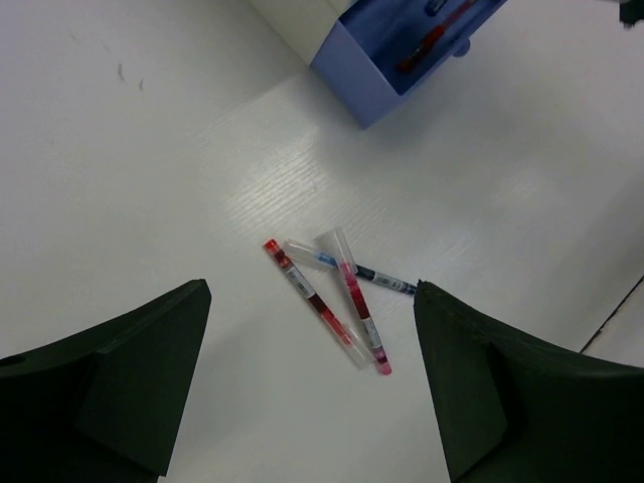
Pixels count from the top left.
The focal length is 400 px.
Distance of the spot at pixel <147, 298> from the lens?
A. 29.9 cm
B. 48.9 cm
A
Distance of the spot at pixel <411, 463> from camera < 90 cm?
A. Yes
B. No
A
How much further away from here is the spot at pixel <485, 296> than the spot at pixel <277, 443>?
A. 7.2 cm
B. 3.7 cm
A
